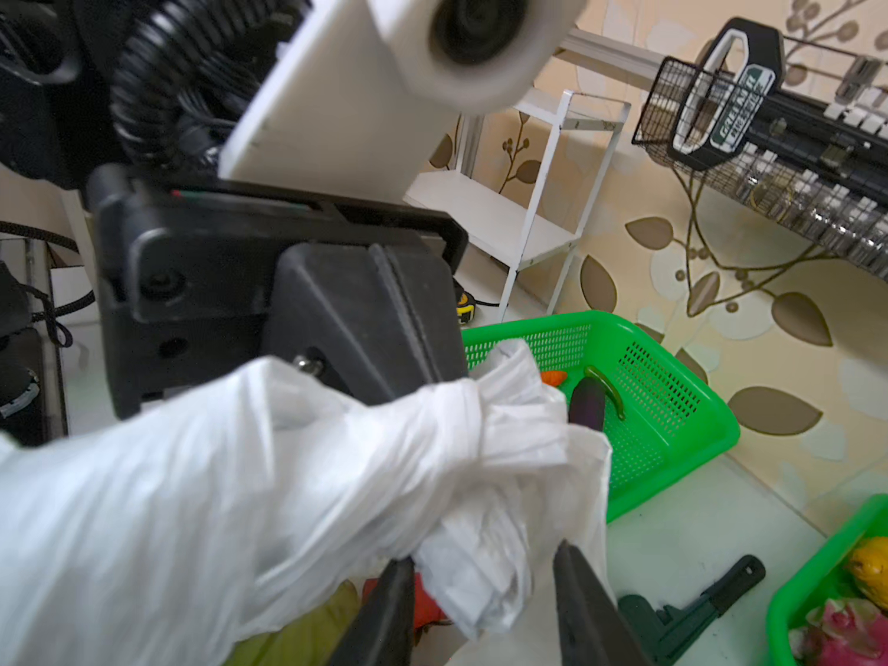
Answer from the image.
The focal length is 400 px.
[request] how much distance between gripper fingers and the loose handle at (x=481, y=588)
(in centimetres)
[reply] 1.4 centimetres
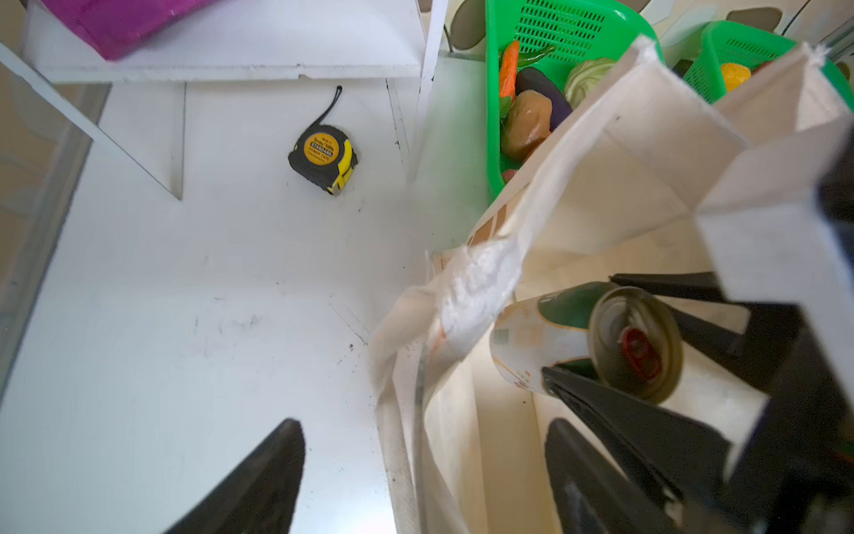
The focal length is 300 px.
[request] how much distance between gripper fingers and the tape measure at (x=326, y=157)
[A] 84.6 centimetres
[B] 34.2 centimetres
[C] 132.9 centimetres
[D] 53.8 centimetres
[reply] B
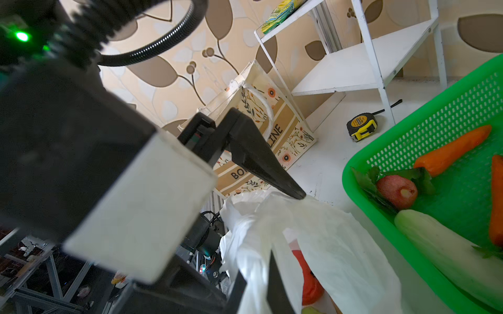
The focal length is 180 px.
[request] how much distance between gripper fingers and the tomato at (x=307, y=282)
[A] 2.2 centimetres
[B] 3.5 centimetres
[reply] B
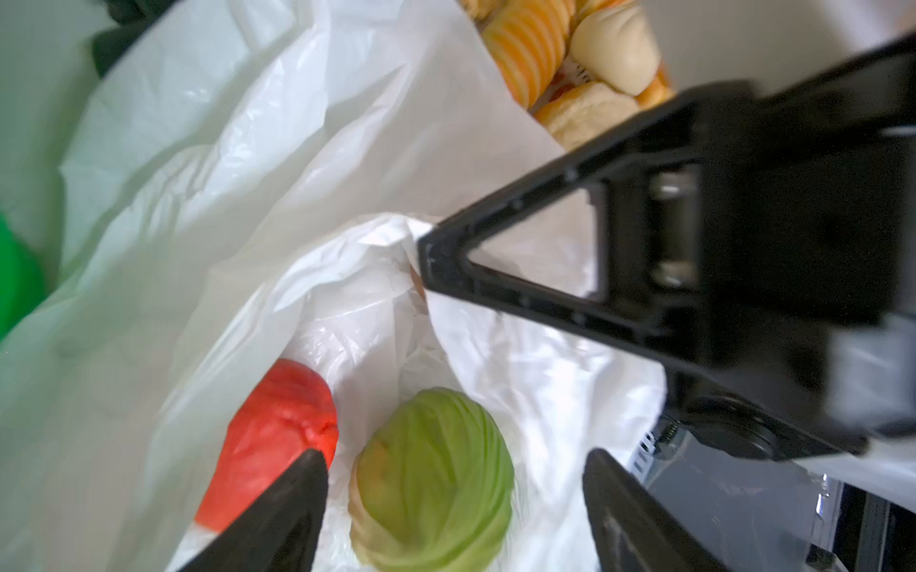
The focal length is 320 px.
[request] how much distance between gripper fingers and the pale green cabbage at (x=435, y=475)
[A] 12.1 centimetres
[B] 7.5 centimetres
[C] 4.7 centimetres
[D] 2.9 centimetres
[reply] B
